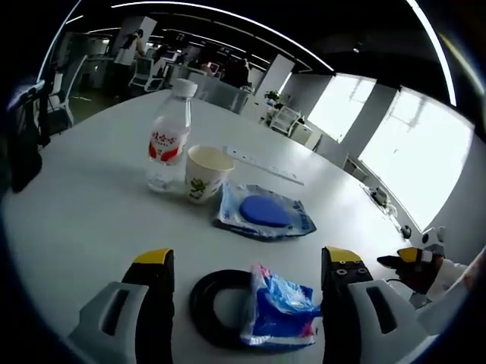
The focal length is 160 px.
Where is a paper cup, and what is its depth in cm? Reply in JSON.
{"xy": [206, 173], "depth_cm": 21.8}
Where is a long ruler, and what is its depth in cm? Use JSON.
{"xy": [262, 164], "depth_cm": 50.2}
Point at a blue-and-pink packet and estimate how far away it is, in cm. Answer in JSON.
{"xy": [279, 309], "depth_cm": 12.6}
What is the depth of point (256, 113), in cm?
304.8
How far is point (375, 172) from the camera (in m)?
2.00
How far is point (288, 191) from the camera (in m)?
0.45
